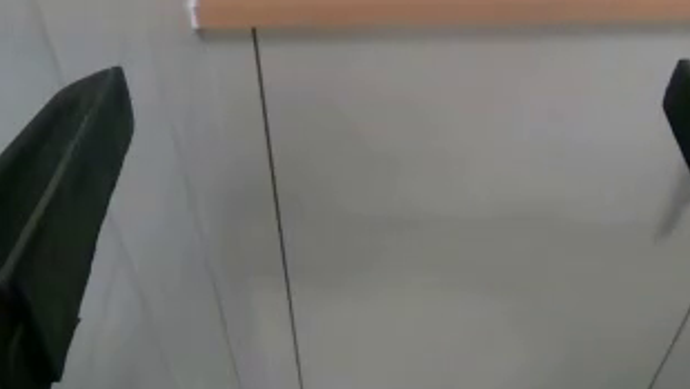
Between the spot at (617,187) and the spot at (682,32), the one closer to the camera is the spot at (682,32).
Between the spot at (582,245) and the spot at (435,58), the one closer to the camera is the spot at (435,58).
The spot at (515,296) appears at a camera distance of 0.694 m.
